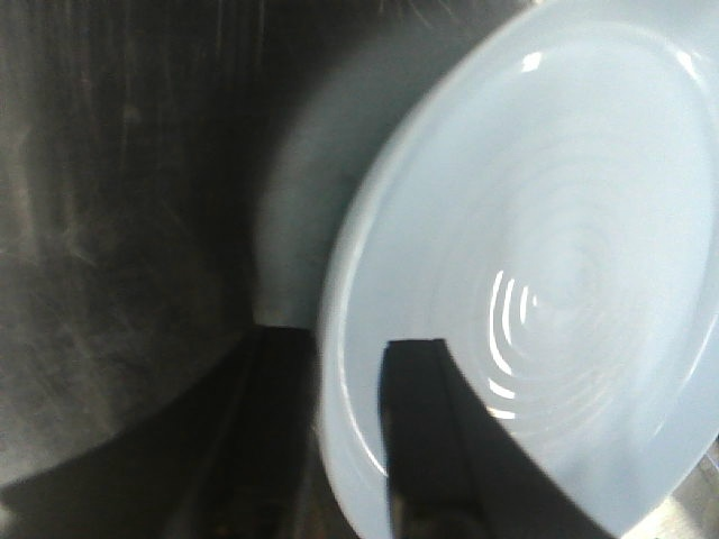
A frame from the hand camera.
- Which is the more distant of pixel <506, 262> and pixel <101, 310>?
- pixel <506, 262>
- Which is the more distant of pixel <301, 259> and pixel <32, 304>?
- pixel <301, 259>
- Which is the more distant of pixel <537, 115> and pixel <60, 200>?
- pixel <537, 115>
